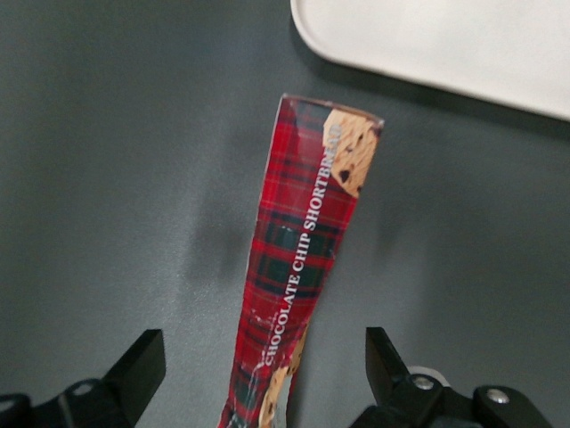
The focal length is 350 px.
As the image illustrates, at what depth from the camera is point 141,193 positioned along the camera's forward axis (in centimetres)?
21.4

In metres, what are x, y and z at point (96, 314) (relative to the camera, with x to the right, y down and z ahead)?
(-0.123, 0.061, 0.221)

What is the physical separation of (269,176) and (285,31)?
12.1cm

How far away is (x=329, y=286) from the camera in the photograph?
8.59 inches

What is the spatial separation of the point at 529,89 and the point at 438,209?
88 millimetres

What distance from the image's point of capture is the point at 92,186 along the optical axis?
21.4 cm

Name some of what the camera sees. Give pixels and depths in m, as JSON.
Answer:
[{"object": "box", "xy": [303, 258], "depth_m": 0.127}]

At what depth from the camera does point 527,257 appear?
0.708 ft

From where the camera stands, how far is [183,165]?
0.696 feet

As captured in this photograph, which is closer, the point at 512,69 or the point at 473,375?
the point at 512,69

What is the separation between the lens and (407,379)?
106 millimetres

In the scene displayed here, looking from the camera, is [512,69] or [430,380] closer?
[430,380]

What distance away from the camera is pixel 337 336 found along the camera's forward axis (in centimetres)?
22.1

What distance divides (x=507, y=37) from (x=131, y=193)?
244mm

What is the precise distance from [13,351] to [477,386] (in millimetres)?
302

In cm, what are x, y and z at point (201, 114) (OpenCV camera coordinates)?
(-5.2, -6.3, 20.9)

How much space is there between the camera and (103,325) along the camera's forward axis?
0.222 metres

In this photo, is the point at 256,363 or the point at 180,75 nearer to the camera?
the point at 256,363
